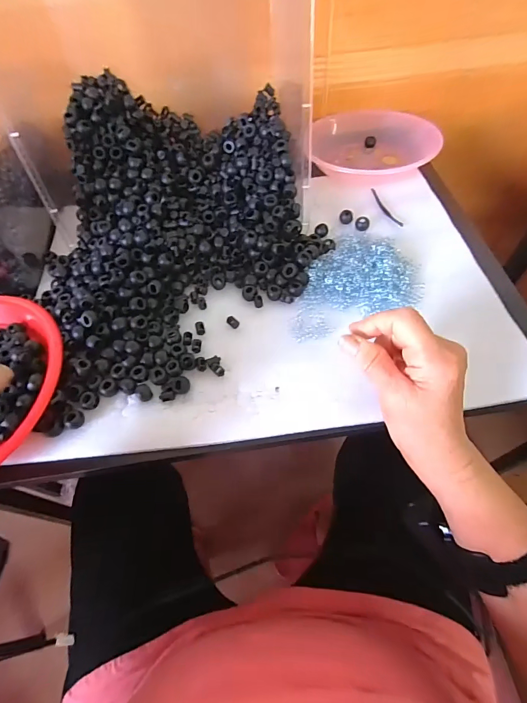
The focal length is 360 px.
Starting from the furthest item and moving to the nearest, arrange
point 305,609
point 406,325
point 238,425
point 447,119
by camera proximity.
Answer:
point 447,119 > point 305,609 > point 238,425 > point 406,325

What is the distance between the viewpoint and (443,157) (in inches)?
30.42

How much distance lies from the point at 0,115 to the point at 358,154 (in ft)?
1.608

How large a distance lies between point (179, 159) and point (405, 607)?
0.583 m

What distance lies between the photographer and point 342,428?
0.329 meters

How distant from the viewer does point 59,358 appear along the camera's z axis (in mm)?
357

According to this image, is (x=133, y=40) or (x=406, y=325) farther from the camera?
(x=133, y=40)

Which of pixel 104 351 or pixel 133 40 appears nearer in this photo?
pixel 104 351

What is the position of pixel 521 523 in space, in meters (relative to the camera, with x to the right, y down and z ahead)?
(0.183, 0.122, 0.257)

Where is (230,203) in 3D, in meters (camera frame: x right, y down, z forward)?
(-0.039, -0.175, 0.429)

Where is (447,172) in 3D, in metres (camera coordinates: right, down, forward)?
(0.401, -0.390, 0.789)

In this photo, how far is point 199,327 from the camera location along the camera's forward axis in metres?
0.390

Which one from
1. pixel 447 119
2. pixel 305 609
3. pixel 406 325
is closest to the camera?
pixel 406 325

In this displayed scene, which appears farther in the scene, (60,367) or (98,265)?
(98,265)

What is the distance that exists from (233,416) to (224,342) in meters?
0.082

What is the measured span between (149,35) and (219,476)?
1071 millimetres

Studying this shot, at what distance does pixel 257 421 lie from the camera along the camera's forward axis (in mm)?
342

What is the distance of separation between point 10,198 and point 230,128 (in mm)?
296

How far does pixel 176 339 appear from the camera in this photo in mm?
383

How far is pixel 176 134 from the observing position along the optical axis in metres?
0.471

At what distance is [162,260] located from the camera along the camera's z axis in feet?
1.323

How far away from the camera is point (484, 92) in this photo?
0.665m

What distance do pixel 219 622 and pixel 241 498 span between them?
2.557 feet
